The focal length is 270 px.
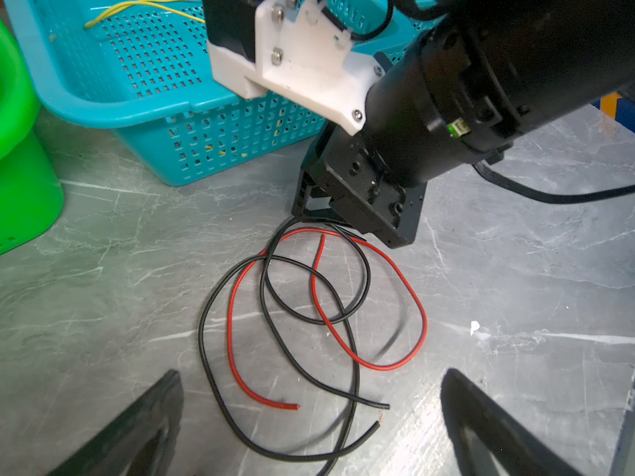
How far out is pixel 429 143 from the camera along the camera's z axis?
124 mm

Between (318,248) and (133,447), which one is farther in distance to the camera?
(318,248)

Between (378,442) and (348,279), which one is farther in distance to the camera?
(348,279)

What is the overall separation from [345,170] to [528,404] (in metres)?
0.221

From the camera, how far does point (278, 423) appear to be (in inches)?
6.82

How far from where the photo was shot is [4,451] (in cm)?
14.6

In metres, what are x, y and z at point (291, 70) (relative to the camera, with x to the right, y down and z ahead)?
(-0.013, -0.076, 0.128)

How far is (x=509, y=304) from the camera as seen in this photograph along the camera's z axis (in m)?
0.241

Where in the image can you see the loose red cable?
(380, 367)

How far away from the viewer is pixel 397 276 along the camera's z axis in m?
0.234

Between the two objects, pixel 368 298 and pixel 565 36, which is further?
pixel 368 298

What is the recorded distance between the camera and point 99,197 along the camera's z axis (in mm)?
219

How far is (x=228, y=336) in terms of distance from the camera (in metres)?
0.189

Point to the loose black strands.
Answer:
(200, 333)

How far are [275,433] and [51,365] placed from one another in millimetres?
145

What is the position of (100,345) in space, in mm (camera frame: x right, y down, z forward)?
(-143, 66, 174)

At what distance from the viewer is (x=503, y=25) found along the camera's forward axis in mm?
92

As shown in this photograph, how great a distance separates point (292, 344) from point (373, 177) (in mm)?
125

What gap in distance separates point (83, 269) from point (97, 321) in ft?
0.132
